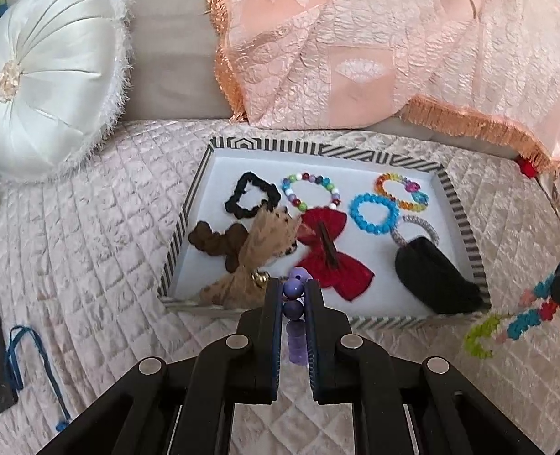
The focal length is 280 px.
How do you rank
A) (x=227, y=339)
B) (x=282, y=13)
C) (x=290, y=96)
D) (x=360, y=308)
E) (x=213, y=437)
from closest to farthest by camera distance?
1. (x=213, y=437)
2. (x=227, y=339)
3. (x=360, y=308)
4. (x=282, y=13)
5. (x=290, y=96)

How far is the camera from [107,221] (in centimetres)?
31.3

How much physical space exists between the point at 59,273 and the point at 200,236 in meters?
0.198

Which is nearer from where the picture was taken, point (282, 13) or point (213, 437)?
point (213, 437)

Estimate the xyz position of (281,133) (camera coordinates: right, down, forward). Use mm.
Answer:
(2, -150, 436)

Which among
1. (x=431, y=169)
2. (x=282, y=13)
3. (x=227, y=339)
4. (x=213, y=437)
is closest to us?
(x=213, y=437)

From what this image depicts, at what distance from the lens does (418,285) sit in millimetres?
258

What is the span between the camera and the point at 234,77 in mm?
389

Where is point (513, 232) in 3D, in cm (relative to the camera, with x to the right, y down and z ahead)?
(36.6, 0.9, 33.1)

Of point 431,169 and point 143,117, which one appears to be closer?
point 431,169

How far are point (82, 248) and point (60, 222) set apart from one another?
2.88 inches

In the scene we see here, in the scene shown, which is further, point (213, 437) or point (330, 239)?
point (330, 239)

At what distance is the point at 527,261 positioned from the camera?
299mm

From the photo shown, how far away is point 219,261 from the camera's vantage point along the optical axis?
286mm

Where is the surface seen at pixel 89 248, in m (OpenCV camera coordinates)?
(-0.233, 0.027, 0.288)

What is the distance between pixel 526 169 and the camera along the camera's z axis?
452 millimetres

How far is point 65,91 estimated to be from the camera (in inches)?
11.02

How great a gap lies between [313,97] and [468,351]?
404mm

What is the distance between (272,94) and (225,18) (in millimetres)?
149

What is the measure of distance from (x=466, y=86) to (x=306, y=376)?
0.473m

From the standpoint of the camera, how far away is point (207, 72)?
16.42 inches

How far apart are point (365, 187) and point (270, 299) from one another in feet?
0.953

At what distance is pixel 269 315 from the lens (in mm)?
95
